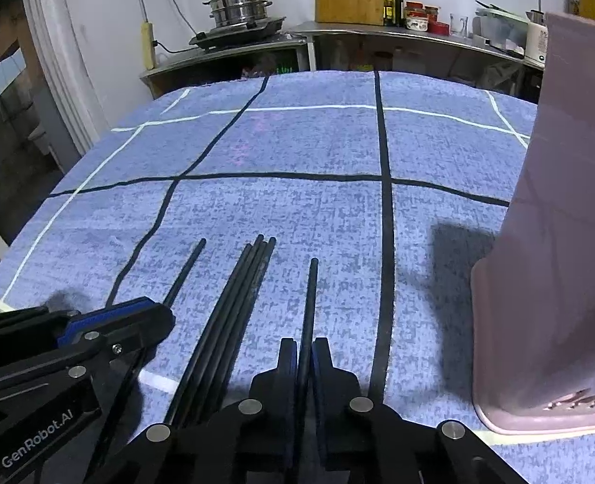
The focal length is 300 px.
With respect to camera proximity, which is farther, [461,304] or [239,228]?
[239,228]

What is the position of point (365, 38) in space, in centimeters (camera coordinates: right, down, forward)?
(29.8, -93.3, 108.8)

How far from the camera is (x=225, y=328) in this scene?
5.43 inches

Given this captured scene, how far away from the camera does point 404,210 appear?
0.175 metres

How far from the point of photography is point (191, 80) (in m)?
1.195

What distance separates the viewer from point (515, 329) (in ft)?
0.277

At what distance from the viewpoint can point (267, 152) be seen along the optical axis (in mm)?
246

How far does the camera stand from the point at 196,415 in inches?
4.24

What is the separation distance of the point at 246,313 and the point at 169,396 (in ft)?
0.187

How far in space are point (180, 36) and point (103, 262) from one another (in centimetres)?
155.4

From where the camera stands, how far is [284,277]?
0.506 feet

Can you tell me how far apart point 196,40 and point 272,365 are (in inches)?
50.15

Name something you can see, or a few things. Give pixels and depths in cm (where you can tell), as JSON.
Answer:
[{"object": "pink utensil holder", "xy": [582, 288]}, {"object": "black chopsticks", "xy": [226, 327], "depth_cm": 13.8}]

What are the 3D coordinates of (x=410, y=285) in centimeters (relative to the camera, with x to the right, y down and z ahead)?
(5.7, 2.1, 14.1)

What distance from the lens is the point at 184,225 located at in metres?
0.197

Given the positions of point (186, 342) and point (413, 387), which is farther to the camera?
point (186, 342)

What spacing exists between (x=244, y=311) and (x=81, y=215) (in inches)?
8.43

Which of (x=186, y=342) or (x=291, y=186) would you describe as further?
(x=291, y=186)
